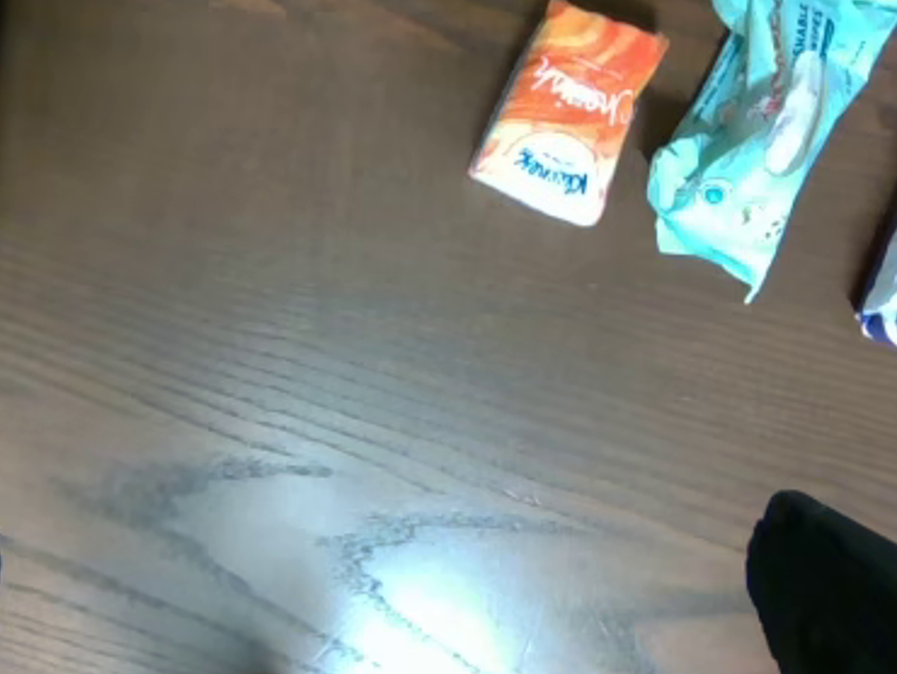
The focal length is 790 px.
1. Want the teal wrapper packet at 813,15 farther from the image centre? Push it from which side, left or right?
left
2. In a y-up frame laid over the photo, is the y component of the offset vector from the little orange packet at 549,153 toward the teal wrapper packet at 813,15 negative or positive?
positive
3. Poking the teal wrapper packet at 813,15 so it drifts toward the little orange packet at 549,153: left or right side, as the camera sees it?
right
